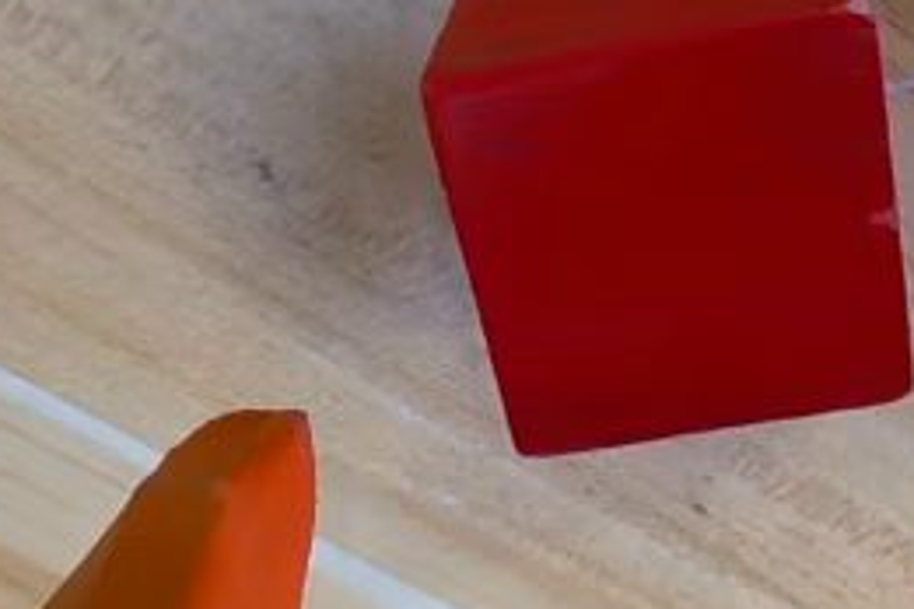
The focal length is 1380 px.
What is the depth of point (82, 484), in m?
0.188
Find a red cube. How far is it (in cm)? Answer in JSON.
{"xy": [660, 117], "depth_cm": 12.0}
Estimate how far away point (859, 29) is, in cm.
11.6
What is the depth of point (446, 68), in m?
0.122
